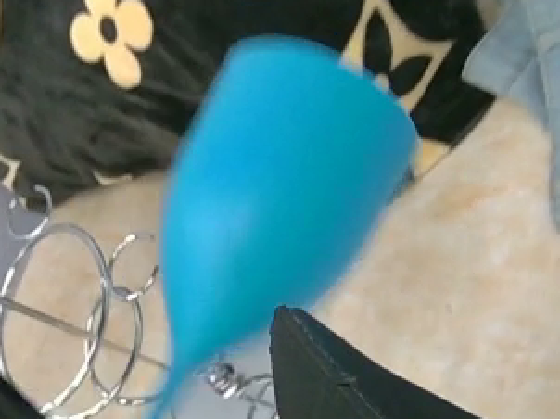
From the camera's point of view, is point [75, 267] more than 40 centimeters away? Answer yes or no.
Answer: yes
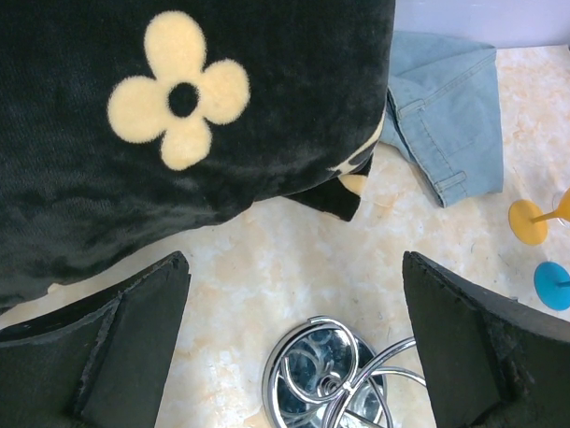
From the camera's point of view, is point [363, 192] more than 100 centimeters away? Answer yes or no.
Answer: no
